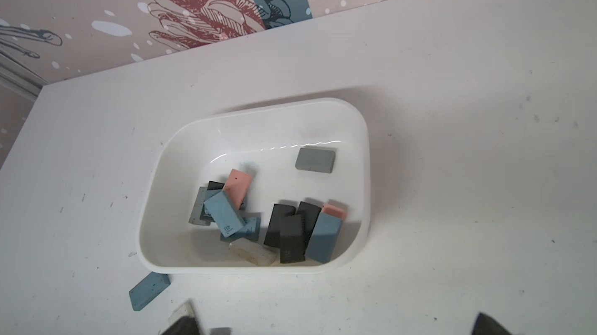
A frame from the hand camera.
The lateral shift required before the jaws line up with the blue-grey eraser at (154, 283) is 21.0 centimeters left.
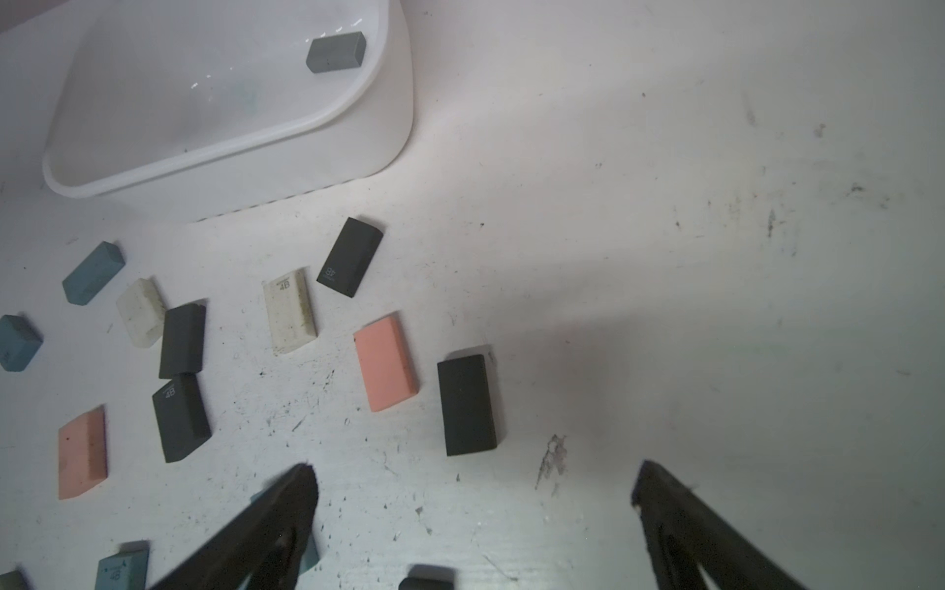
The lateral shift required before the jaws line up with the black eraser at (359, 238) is 7.5 centimeters left.
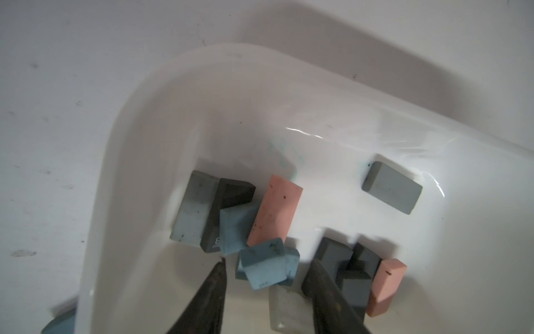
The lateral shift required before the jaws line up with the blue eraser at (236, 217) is 1.8 centimeters left.
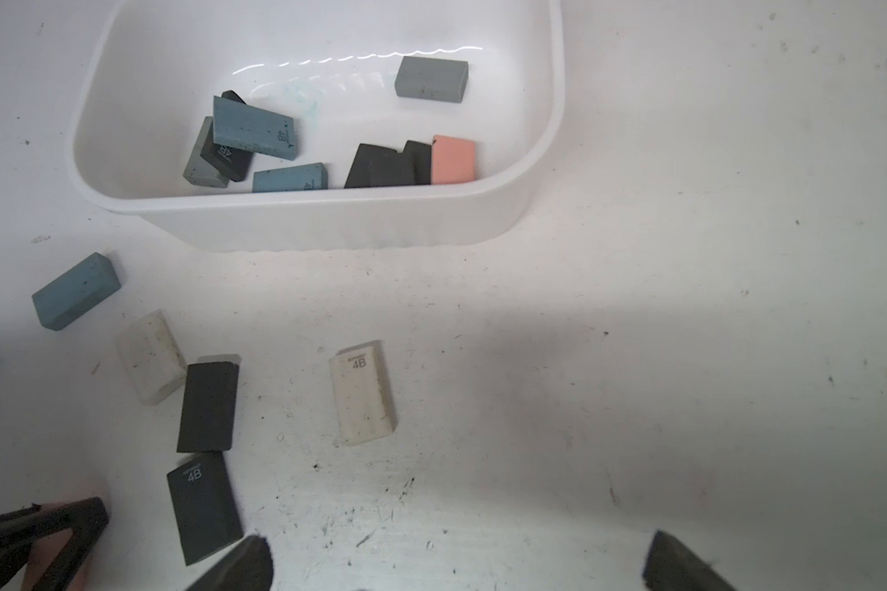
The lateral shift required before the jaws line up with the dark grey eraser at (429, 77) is 2.0 centimeters left.
